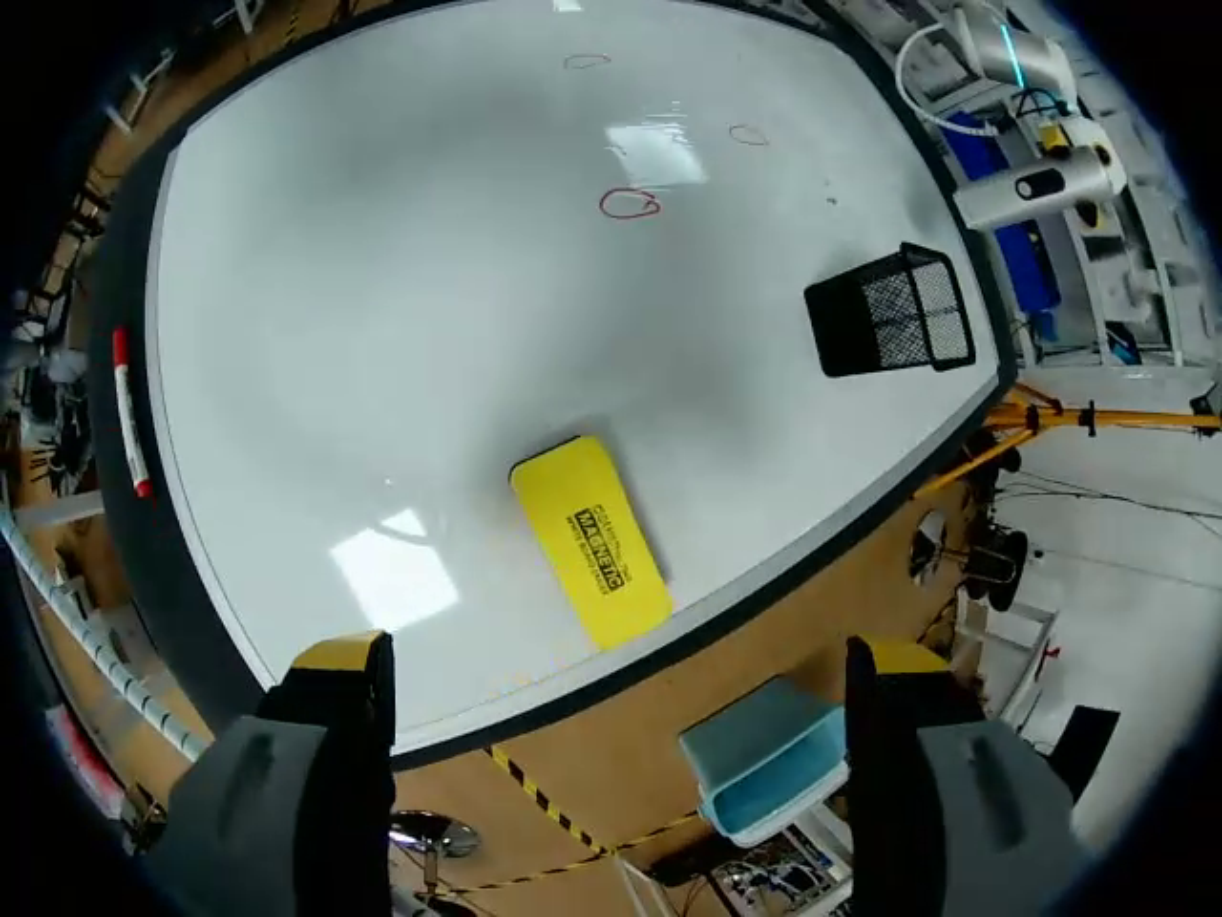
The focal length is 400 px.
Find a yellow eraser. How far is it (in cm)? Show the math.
Position in the image: (569, 491)
Opposite edges: (550, 562), (637, 522)
Span in pixels = √((637 - 550)² + (562 - 522)²) = 96 px
True span ≈ 4.7 cm
Depth = focal length × true span / span in pixels = 400 × 4.7 / 96 = 19.6 cm
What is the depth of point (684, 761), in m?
1.183
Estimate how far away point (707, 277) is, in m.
0.233
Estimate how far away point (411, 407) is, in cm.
18.9
